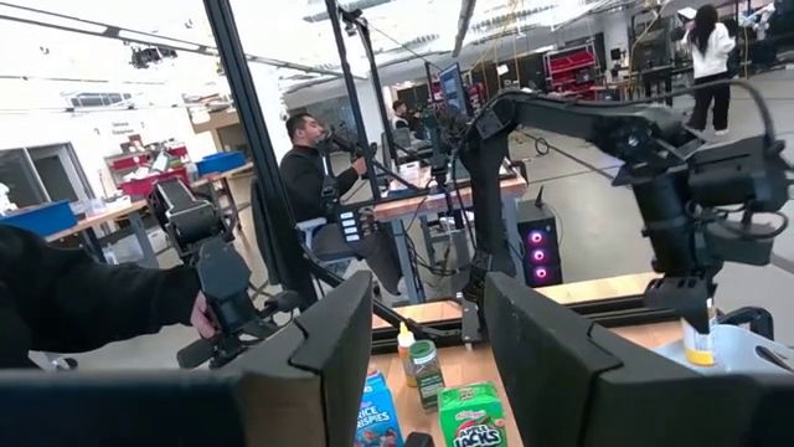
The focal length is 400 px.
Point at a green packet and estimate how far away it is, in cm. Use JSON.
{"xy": [469, 404], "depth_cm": 47.6}
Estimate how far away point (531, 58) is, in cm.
525.8
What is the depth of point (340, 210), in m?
2.27
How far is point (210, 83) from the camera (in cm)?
510.9
